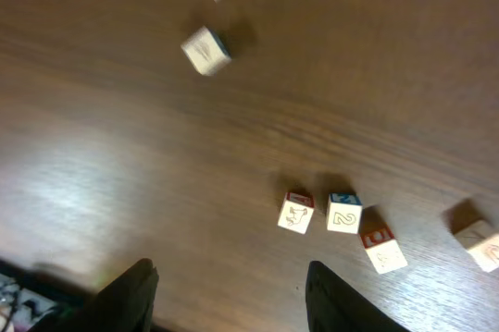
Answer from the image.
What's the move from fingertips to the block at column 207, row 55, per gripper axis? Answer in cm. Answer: left 2.2, then up 4.8, then forward 23.8
